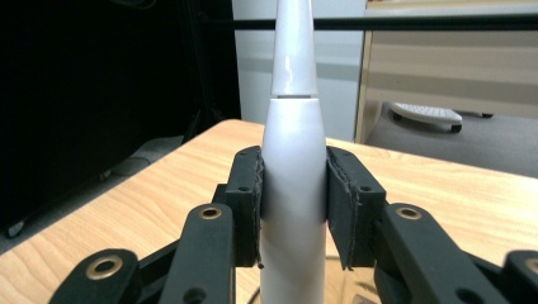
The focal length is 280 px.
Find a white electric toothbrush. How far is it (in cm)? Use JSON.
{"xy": [292, 243], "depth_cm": 9.5}
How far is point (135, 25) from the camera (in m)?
1.19
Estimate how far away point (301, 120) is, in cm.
9.5
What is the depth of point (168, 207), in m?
0.32
